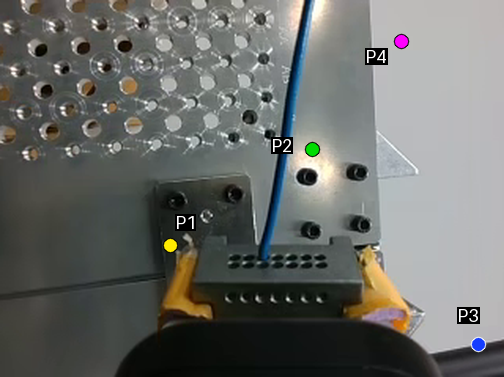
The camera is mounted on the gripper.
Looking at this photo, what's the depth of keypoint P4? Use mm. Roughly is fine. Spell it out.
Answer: two hundred ninety-nine millimetres
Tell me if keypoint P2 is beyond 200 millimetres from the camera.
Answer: yes
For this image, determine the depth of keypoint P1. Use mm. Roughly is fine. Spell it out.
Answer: two hundred forty-nine millimetres
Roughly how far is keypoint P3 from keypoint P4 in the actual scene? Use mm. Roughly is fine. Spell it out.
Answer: two hundred twenty-two millimetres
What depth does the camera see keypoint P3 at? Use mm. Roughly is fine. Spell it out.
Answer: three hundred thirty-eight millimetres
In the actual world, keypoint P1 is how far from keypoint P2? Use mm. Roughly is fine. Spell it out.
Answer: ninety-three millimetres
